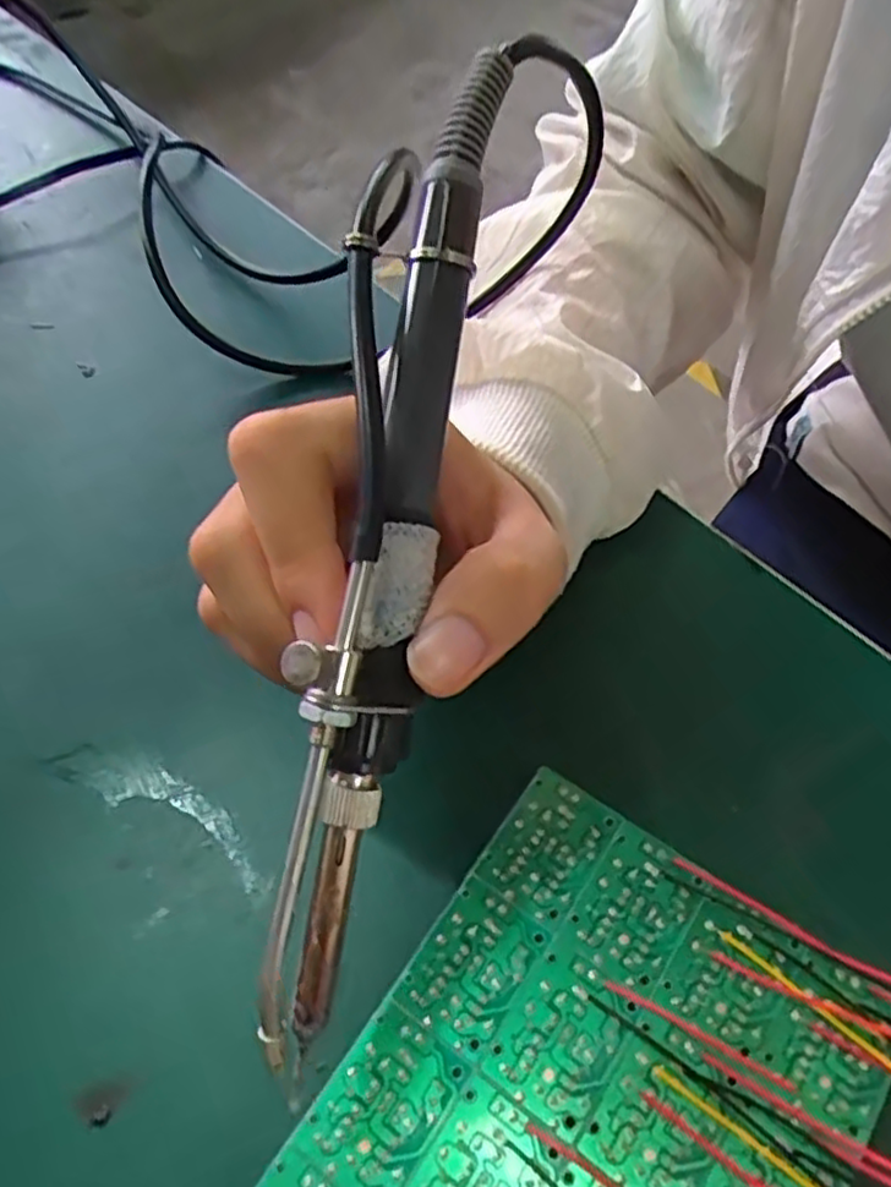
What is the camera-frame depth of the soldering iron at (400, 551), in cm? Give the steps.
Edges: (578, 58), (262, 1050)
Physical size parallel to the image plane ≈ 19.8 cm
Apparent size = √((578 - 262)² + (1050 - 58)²) = 1041 px
Focal length ≈ 810 px
Depth = focal length × physical size / apparent size = 810 × 19.8 / 1041 = 15.4 cm
